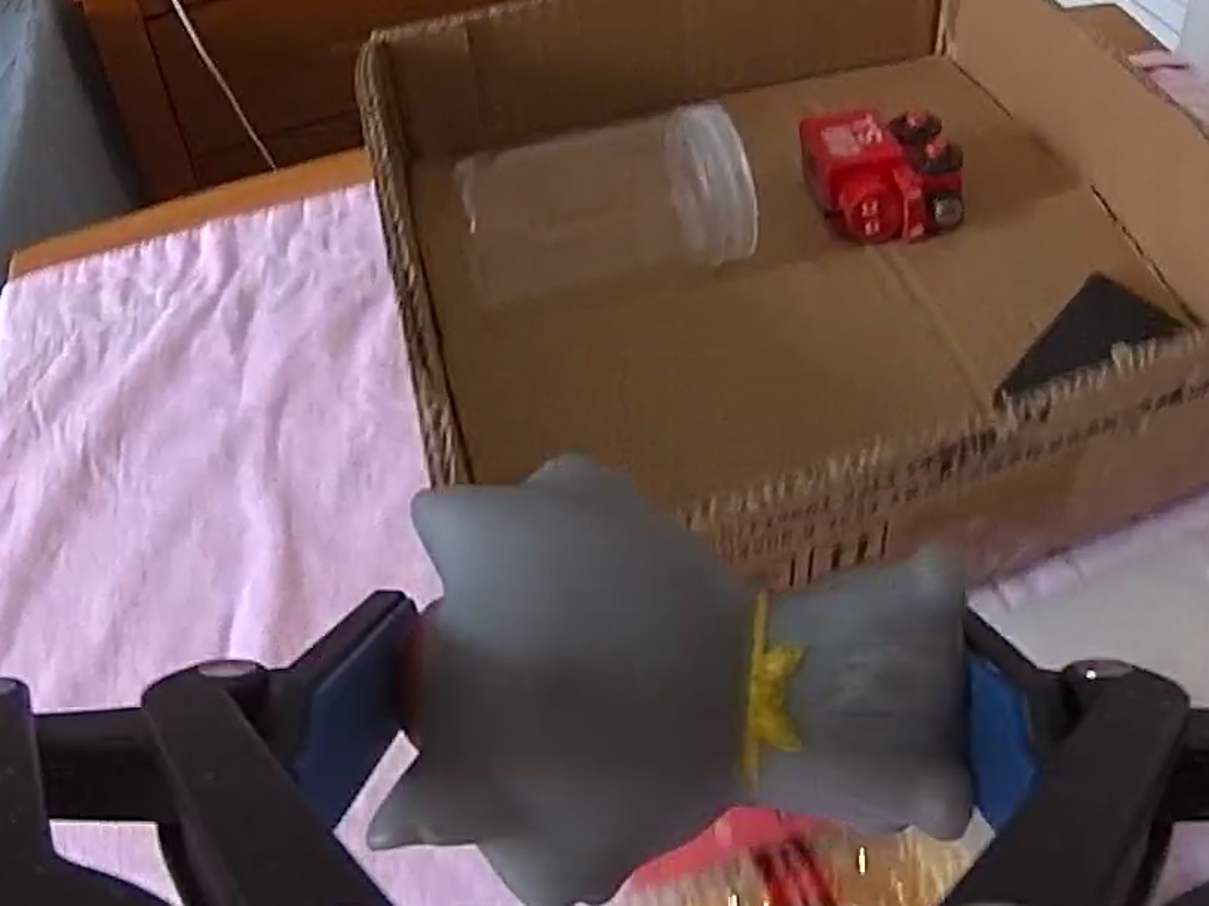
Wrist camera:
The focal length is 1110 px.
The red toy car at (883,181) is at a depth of 36 cm.
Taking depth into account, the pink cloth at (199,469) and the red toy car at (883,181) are 24 cm apart.
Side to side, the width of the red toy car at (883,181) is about 5 cm.
